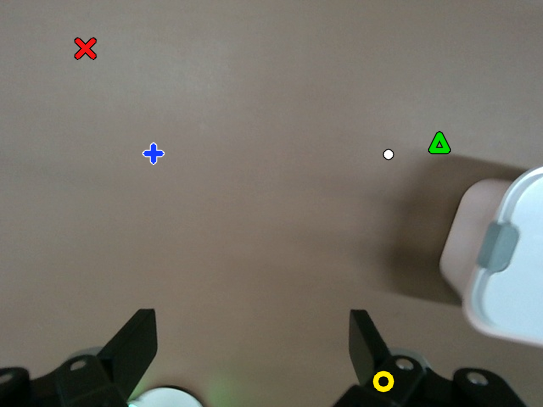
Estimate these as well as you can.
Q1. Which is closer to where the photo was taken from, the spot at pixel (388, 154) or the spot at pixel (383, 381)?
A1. the spot at pixel (383, 381)

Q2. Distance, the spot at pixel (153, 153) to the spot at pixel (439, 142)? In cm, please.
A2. 48.5 cm

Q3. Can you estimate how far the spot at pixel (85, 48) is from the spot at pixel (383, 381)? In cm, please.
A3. 63.6 cm

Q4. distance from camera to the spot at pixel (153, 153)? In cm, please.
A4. 56.9 cm

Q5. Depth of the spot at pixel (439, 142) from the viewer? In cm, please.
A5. 54.3 cm

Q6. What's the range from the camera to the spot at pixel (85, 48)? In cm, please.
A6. 53.3 cm

